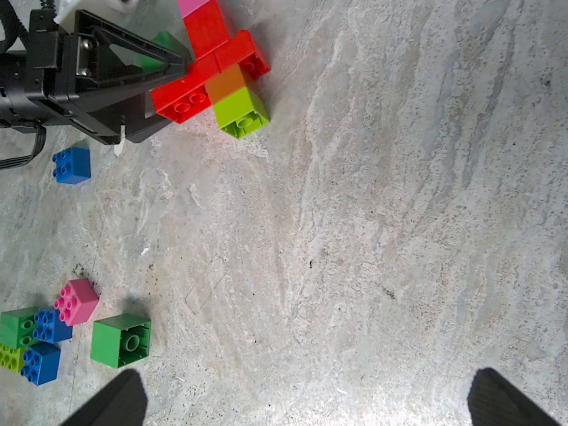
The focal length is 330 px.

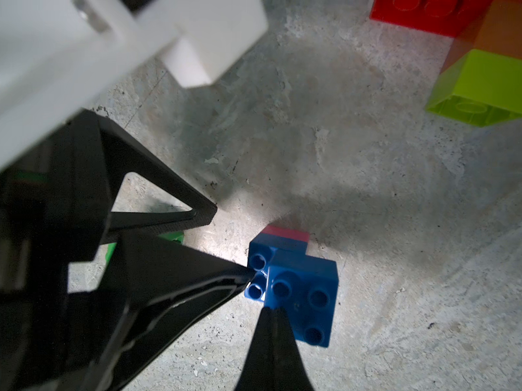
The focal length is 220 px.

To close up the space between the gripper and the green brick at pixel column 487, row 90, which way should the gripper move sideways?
Right
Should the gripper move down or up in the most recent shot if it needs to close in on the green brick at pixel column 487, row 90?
Up
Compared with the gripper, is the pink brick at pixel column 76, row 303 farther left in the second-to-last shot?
Yes
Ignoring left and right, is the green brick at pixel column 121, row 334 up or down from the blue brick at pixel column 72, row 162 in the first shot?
Down
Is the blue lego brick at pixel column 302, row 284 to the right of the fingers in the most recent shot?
Yes
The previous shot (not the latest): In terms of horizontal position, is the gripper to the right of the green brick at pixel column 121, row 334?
Yes
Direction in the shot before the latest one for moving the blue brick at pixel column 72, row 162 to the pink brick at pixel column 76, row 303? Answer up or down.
Down
